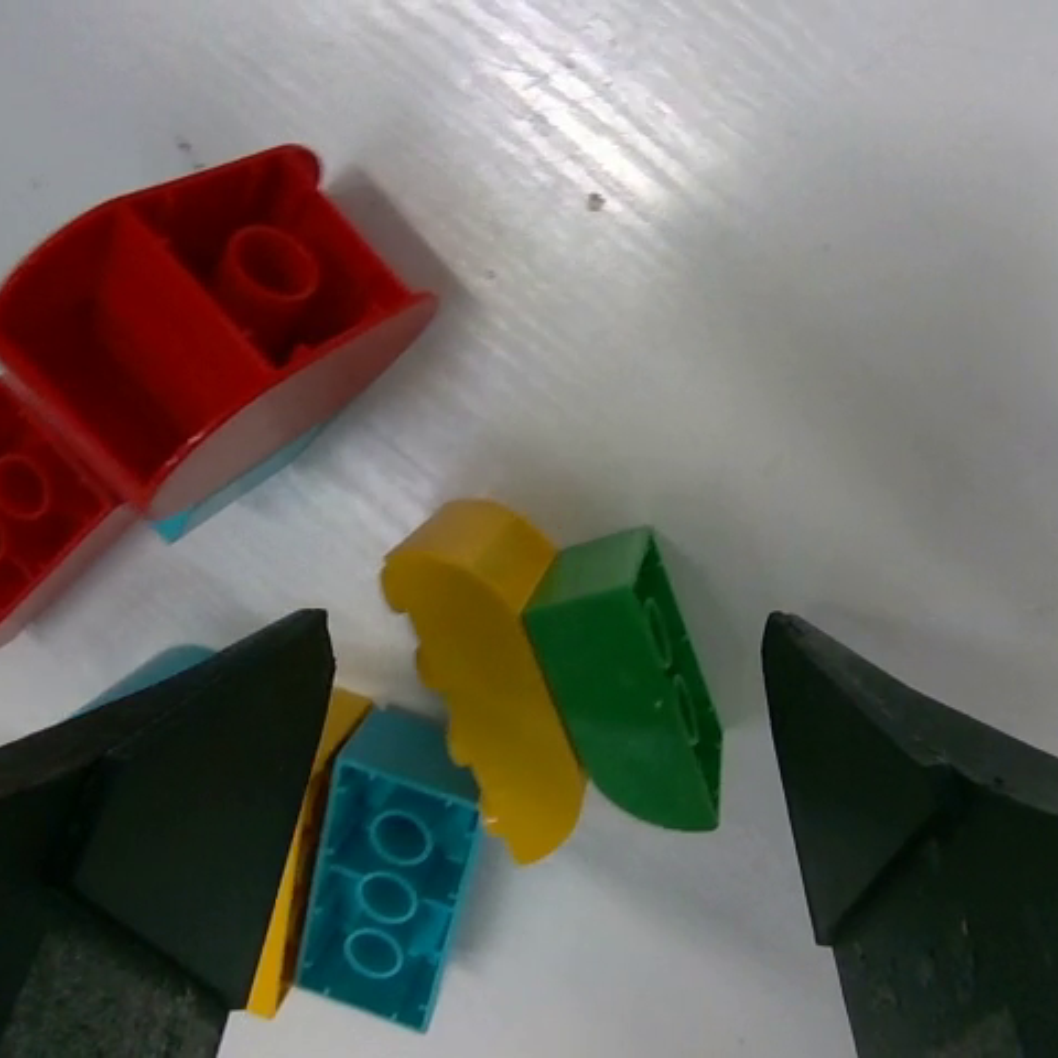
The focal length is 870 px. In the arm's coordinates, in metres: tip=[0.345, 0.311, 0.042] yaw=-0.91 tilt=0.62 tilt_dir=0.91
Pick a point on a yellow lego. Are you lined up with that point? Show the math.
Yellow lego: pixel (466, 571)
Spot straight below the gripper: (543, 633)
Error right in the image ≈ -0.011 m
Error up in the image ≈ 0.012 m
Image right, in the arm's axes = (cos(yaw), sin(yaw)) = (cos(-0.91), sin(-0.91)) = (0.614, -0.790)
Image up, in the arm's axes = (-sin(yaw), cos(yaw)) = (0.790, 0.614)
Move = error right × image right + error up × image up = -0.011 × (0.614, -0.790) + 0.012 × (0.790, 0.614) = (0.003, 0.016) m
New position = tip + move = (0.345, 0.311) + (0.003, 0.016) = (0.348, 0.327) m
Length of the move = √(0.003² + 0.016²) = 0.016 m
Lined up (within 0.02 m)? 0.016 < 0.02, so yes
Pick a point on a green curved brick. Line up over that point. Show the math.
Green curved brick: pixel (605, 622)
Spot straight below the gripper: (543, 633)
Error right in the image ≈ 0.011 m
Error up in the image ≈ 0.005 m
Image right, in the arm's axes = (cos(yaw), sin(yaw)) = (cos(-0.91), sin(-0.91)) = (0.614, -0.790)
Image up, in the arm's axes = (-sin(yaw), cos(yaw)) = (0.790, 0.614)
Move = error right × image right + error up × image up = 0.011 × (0.614, -0.790) + 0.005 × (0.790, 0.614) = (0.011, -0.006) m
New position = tip + move = (0.345, 0.311) + (0.011, -0.006) = (0.356, 0.305) m
Length of the move = √(0.011² + (-0.006)²) = 0.013 m
Lined up to begin with (within 0.02 m)? 0.013 < 0.02, so yes
